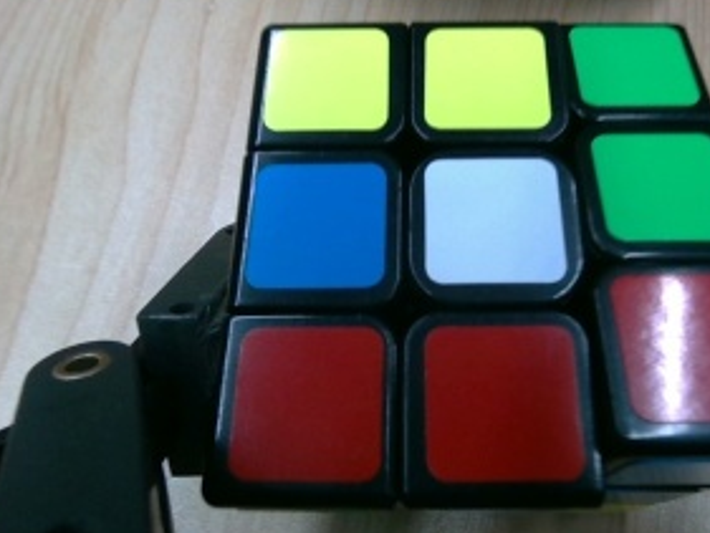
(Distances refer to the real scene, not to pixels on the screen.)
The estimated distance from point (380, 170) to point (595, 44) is 4 centimetres.
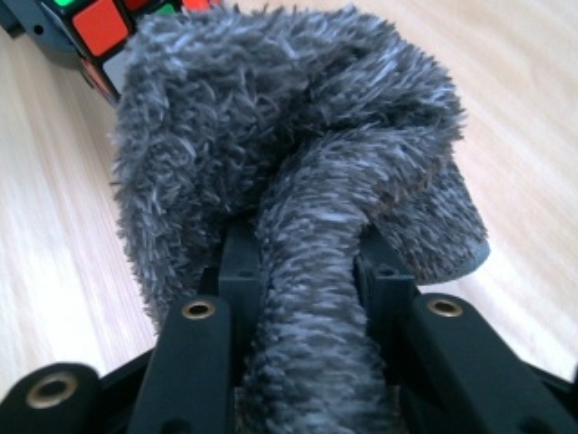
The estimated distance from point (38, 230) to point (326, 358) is 17 centimetres.
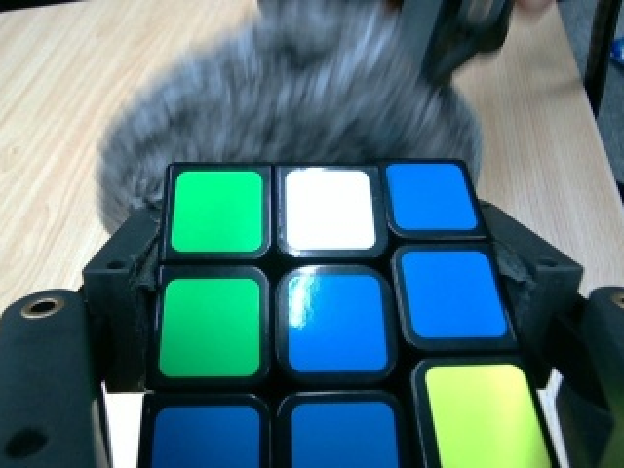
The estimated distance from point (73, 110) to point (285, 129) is 32 centimetres.
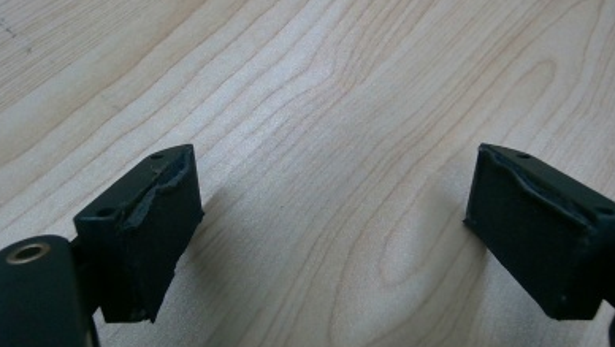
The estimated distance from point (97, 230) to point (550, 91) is 14 centimetres.
